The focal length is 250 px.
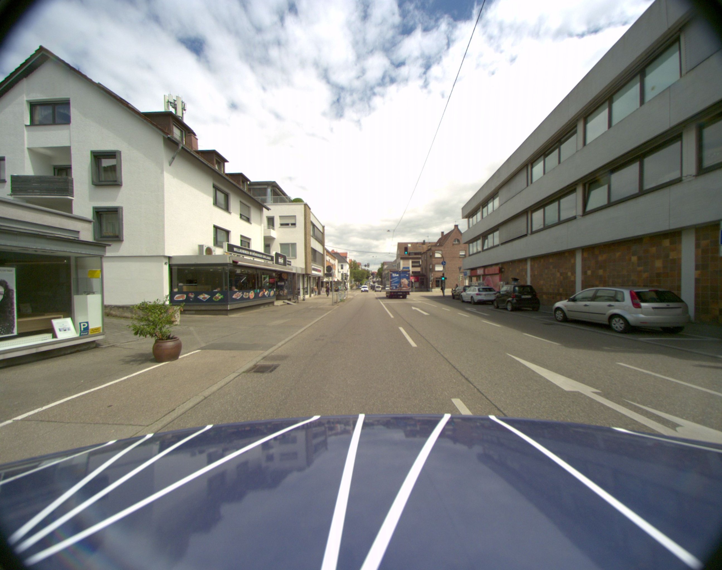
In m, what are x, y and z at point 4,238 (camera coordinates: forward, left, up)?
(4.96, 7.01, 0.97)

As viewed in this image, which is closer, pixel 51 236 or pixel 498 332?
pixel 51 236

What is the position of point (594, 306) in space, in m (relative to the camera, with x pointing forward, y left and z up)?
(8.74, -8.02, -0.64)

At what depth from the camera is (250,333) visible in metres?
8.87

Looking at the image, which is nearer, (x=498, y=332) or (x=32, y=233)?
(x=32, y=233)

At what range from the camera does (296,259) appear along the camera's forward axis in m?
28.8

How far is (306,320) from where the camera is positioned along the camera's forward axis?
1228 cm

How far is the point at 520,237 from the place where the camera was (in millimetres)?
20689

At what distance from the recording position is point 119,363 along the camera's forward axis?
5.41m

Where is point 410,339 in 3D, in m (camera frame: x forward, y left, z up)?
(7.79, -1.47, -1.58)

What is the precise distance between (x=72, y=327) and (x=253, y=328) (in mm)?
4832

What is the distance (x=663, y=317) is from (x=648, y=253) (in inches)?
199

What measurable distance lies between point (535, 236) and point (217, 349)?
20.0 metres

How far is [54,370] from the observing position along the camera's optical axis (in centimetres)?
494

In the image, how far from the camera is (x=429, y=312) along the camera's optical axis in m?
15.3

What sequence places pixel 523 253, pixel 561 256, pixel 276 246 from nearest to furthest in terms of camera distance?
1. pixel 561 256
2. pixel 523 253
3. pixel 276 246

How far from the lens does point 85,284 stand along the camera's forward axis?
19.6 feet

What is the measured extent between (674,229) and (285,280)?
22.1 metres

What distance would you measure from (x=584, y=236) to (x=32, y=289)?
20.9 metres

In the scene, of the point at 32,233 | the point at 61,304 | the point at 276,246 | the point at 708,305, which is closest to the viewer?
the point at 32,233

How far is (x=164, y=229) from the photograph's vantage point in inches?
485

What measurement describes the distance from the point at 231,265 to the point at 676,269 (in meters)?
18.7
